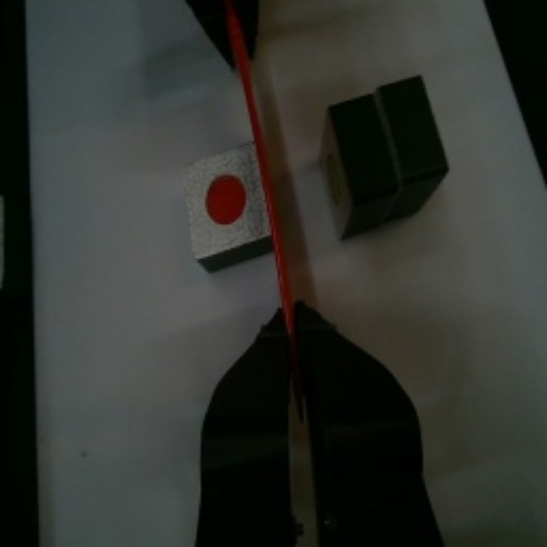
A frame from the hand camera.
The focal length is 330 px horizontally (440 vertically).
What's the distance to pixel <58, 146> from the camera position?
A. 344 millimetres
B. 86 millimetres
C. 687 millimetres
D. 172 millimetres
D.
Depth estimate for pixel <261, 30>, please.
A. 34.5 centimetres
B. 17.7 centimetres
B.
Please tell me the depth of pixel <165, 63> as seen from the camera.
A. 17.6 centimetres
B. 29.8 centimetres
A.
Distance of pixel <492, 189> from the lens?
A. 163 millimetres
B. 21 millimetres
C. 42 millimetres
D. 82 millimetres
A.
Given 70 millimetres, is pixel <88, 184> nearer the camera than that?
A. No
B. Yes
A.
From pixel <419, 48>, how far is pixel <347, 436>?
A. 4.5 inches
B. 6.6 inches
B.
